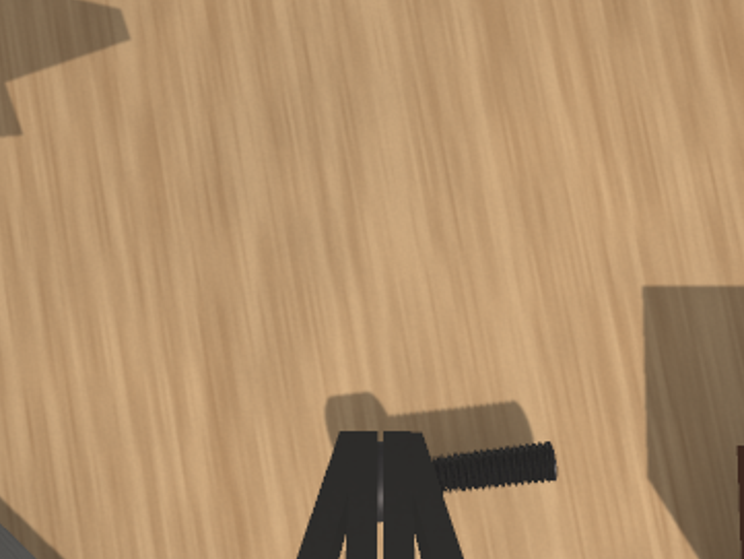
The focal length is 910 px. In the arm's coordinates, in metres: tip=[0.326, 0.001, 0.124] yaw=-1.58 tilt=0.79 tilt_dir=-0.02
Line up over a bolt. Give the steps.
Bolt: at (485, 469)
Going straight down, the gripper lands at: (374, 412)
Offset right in the image ≈ 0.021 m
Offset up in the image ≈ -0.010 m
Image right, in the arm's axes = (cos(yaw), sin(yaw)) = (cos(-1.58), sin(-1.58)) = (-0.009, -1.000)
Image up, in the arm's axes = (-sin(yaw), cos(yaw)) = (1.000, -0.009)
Move = offset right * image right + offset up * image up = 0.021 * (-0.009, -1.000) + (-0.010) * (1.000, -0.009) = (-0.010, -0.021) m
New position = tip + move = (0.326, 0.001) + (-0.010, -0.021) = (0.316, -0.020) m
Distance to move = sqrt((-0.010)^2 + (-0.021)^2) = 0.023 m
Lined up already (within 0.02 m)? 0.023 >= 0.02, so no
